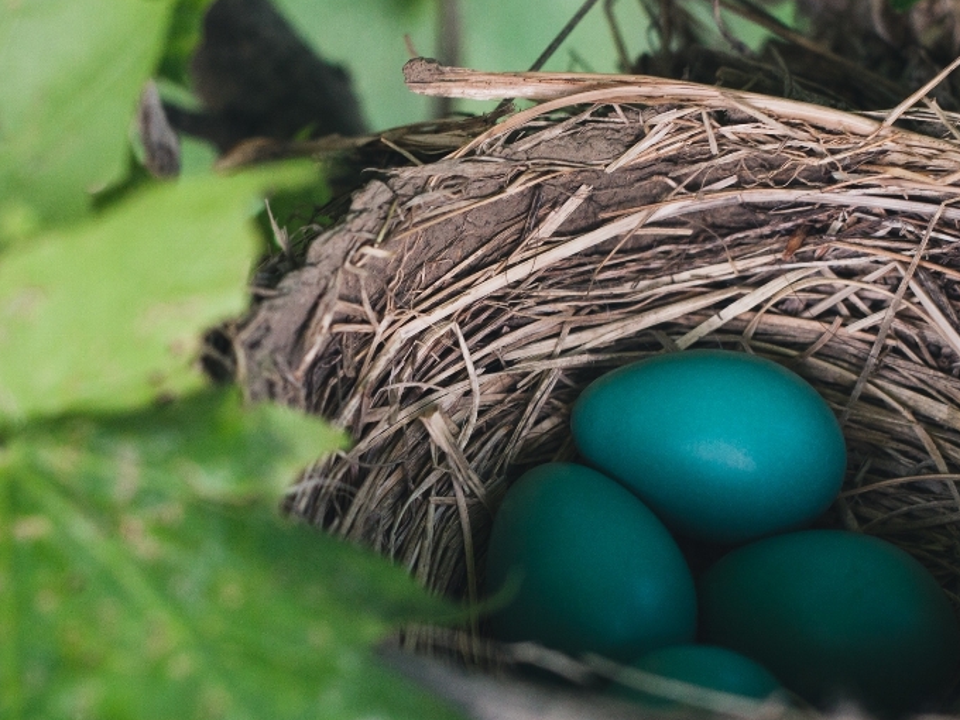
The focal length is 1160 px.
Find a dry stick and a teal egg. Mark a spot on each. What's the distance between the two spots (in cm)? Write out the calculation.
Dry stick: pixel (940, 79), depth ≈ 13.2 cm
Teal egg: pixel (713, 444), depth ≈ 13.8 cm
Gap in the image plane ≈ 4.8 cm
Depth gap = 13.8 − 13.2 = 0.6 cm
Straight-line distance = √(gap in the image plane² + depth gap²) = √(4.8² + 0.6²) = 4.8 cm
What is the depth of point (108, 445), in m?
0.087
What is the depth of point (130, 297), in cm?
8.4
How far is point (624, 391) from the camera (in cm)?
14.0
